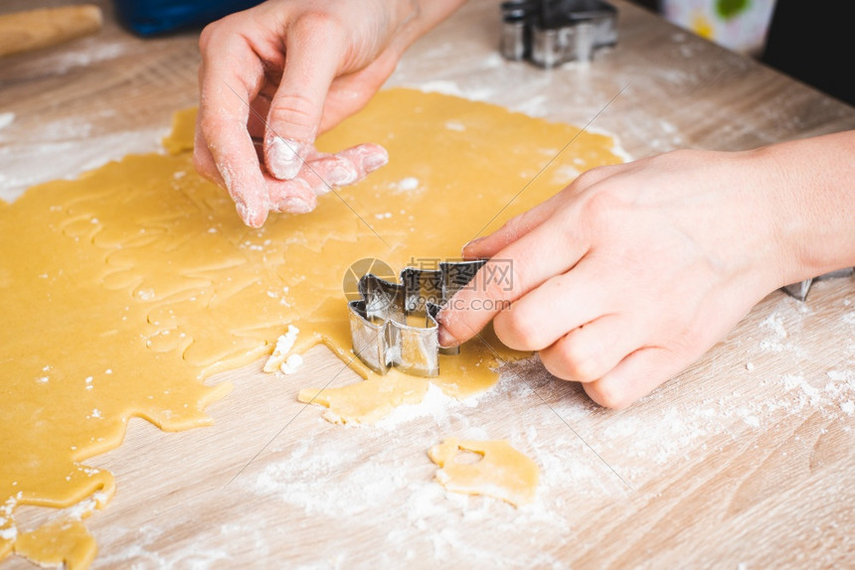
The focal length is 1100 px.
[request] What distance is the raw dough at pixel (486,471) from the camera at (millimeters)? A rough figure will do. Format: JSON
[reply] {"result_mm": 372}
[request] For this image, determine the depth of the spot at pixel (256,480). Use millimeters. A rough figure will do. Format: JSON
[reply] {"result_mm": 374}
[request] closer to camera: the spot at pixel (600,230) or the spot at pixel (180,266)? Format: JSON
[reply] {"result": "spot at pixel (600,230)"}
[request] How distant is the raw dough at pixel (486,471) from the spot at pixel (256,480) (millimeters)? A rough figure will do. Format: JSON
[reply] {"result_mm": 78}
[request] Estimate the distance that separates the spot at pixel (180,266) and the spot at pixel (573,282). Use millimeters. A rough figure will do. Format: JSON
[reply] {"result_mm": 171}
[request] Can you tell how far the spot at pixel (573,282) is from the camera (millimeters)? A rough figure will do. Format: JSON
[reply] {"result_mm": 377}
